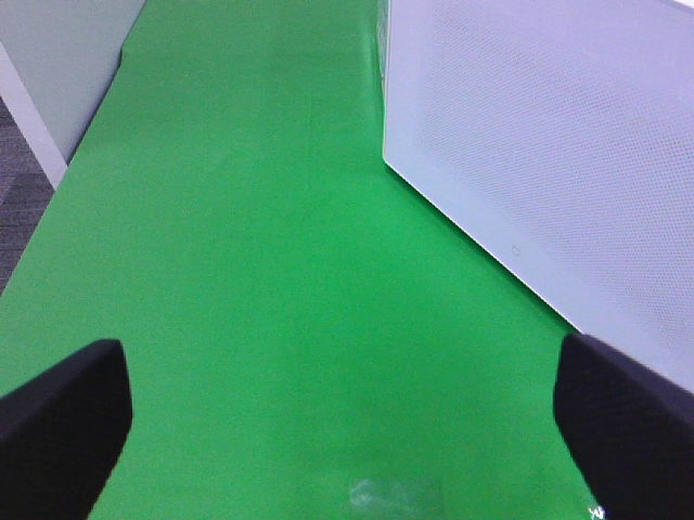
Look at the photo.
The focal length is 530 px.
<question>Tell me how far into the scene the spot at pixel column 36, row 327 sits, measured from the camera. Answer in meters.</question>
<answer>0.443</answer>
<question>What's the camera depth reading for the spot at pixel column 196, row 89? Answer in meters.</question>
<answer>0.685</answer>
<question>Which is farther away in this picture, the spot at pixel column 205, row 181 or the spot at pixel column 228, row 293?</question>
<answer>spot at pixel column 205, row 181</answer>
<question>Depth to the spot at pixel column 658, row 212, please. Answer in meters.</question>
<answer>0.309</answer>
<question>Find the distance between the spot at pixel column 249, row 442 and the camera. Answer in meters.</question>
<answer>0.371</answer>
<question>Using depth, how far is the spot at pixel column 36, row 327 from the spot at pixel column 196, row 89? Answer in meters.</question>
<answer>0.363</answer>
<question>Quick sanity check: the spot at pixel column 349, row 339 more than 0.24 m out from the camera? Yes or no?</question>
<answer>Yes.</answer>
